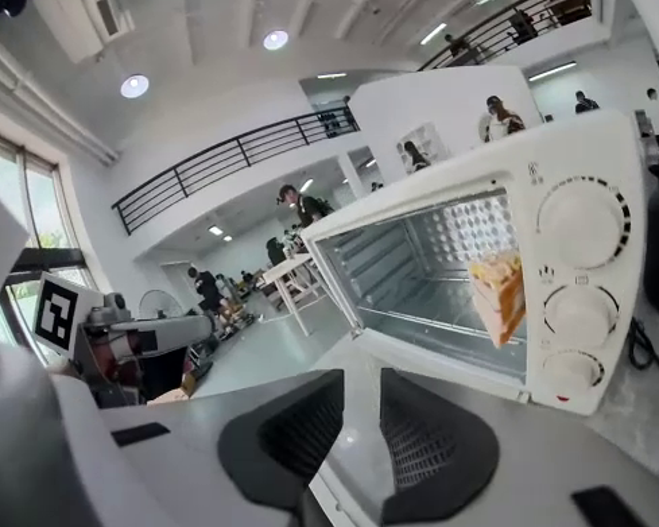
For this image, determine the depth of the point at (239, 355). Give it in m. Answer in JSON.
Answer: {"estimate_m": 2.62}
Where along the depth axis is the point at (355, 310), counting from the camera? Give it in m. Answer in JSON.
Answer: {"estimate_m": 0.40}
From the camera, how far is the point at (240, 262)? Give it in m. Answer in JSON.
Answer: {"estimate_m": 7.67}
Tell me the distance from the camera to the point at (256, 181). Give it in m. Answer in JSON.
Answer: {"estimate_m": 4.03}
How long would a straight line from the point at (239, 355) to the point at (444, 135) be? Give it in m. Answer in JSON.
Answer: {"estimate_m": 4.80}
